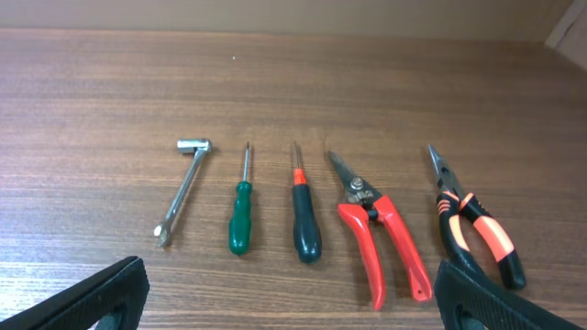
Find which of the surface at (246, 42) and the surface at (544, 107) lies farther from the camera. the surface at (246, 42)
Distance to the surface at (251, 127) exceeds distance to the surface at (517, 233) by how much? 91 mm
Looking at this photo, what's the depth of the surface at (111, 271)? 79 mm
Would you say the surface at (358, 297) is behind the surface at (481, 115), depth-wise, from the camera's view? no
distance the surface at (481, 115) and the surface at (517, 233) 196 mm
